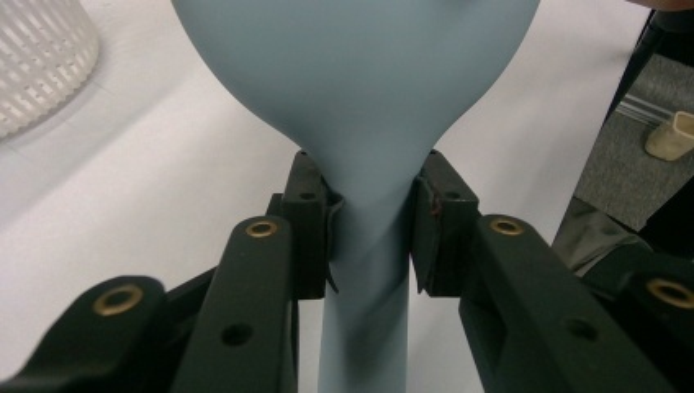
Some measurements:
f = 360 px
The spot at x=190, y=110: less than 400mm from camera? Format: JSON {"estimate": true}
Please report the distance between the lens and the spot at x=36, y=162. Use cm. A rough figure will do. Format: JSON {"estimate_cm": 21}
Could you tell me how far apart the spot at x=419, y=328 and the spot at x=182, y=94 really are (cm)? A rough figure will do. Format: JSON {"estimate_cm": 20}
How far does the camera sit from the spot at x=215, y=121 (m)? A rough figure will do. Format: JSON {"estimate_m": 0.22}
